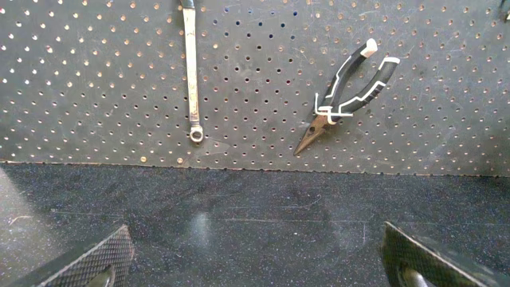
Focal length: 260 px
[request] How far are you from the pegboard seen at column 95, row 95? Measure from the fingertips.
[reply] 12.6 inches
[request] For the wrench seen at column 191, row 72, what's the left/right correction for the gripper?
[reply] left by 3.4 inches
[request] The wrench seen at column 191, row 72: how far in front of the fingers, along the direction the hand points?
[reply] 9.6 inches
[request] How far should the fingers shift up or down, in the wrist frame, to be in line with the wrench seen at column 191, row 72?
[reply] up by 0.5 inches
